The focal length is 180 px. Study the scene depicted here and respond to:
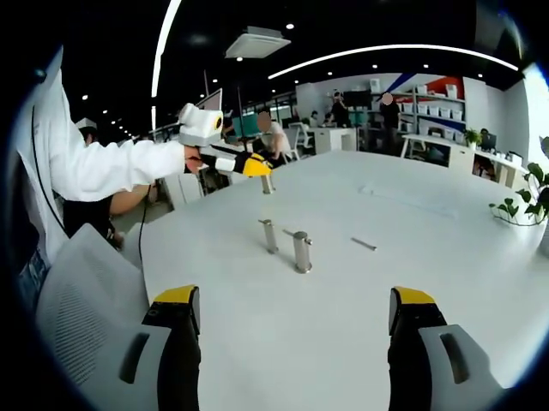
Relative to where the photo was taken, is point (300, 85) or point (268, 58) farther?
point (300, 85)

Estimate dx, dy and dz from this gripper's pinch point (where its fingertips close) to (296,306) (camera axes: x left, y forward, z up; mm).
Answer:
(-11, 85, -63)

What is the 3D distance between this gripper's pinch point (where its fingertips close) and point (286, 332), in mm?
96

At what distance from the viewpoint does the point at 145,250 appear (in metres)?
0.355

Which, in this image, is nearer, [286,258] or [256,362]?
[256,362]

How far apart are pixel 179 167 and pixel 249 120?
68.92 inches

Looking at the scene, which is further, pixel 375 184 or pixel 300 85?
pixel 300 85

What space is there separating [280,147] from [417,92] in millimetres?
4303

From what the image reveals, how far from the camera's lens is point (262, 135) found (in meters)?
1.968

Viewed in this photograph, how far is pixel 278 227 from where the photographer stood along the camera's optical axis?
1.274 ft

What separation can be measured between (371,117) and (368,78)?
1.401 meters

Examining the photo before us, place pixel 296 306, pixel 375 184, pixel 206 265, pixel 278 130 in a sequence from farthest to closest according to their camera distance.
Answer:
pixel 278 130, pixel 375 184, pixel 206 265, pixel 296 306

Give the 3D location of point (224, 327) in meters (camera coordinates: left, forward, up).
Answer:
(0.077, 0.187, -0.149)

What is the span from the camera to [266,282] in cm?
25.4

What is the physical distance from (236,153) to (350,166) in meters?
0.572

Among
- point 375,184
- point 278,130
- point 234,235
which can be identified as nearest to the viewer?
point 234,235

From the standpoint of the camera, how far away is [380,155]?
92.6 centimetres

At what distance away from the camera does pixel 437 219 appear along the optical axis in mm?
316

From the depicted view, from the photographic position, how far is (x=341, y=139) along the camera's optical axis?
140.07 inches

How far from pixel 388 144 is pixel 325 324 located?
447.9 centimetres

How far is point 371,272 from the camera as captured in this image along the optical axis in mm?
240

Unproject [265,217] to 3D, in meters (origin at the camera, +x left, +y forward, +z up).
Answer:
(0.046, 0.432, -0.019)

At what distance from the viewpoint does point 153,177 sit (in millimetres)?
268

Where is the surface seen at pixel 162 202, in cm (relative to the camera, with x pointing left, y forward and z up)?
(239.5, 300.5, 14.7)

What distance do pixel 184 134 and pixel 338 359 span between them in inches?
15.43

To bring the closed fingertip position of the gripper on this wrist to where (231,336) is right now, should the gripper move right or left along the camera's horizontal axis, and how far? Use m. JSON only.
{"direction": "left", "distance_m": 0.069}

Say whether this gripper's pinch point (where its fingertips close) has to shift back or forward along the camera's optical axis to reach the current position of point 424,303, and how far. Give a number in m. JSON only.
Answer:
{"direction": "back", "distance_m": 0.056}
